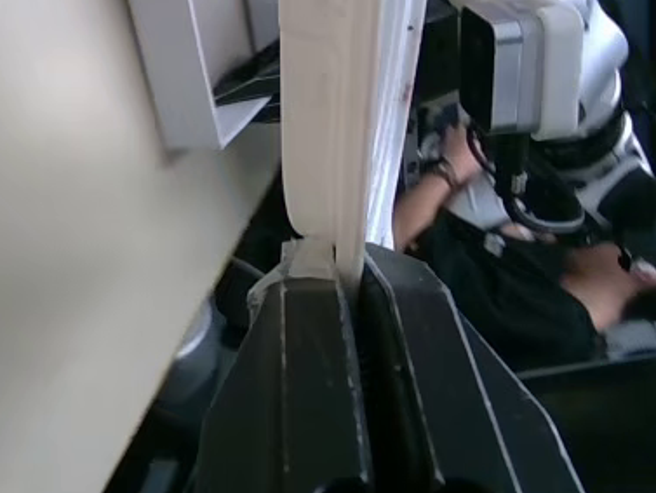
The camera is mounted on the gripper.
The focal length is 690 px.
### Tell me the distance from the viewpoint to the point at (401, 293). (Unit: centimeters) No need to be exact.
around 8 centimeters

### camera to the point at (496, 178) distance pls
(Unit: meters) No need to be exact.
around 0.31 meters

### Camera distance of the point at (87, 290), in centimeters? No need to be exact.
around 19 centimeters

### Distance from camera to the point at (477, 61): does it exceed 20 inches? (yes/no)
no

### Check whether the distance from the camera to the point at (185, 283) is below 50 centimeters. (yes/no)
yes

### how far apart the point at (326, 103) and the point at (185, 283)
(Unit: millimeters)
around 176 millimeters

